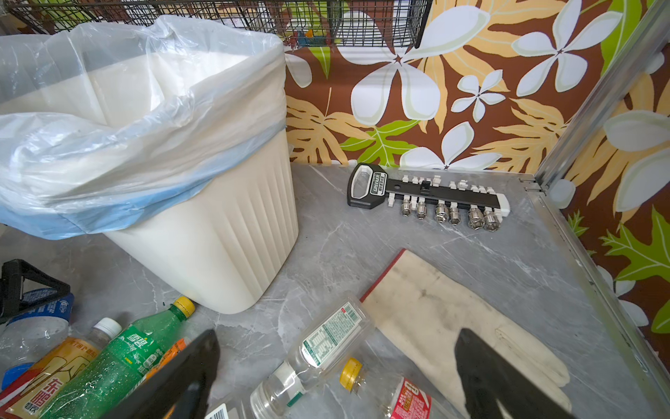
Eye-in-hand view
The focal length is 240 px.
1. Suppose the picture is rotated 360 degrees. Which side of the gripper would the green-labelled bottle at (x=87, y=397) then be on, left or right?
left
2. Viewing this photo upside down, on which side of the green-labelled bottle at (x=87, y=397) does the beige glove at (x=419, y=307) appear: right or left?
left
